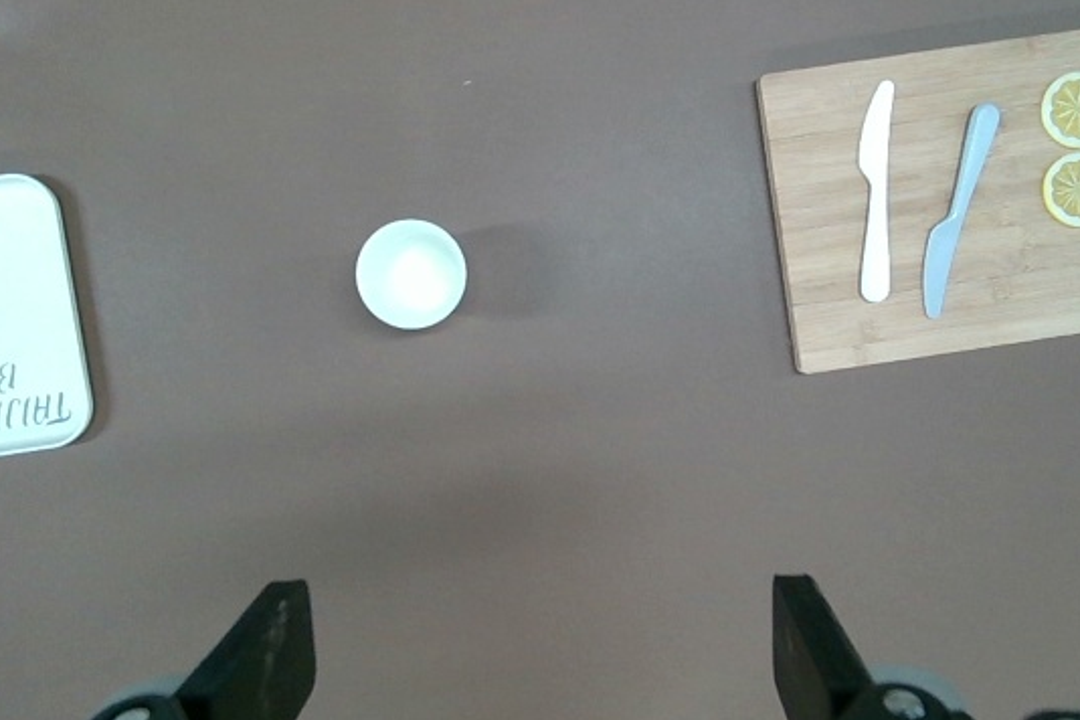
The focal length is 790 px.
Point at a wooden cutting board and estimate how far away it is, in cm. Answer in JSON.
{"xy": [1030, 278], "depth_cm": 62.3}
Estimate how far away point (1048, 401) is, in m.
0.634
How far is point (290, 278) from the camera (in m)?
0.628
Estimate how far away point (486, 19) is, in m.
0.622
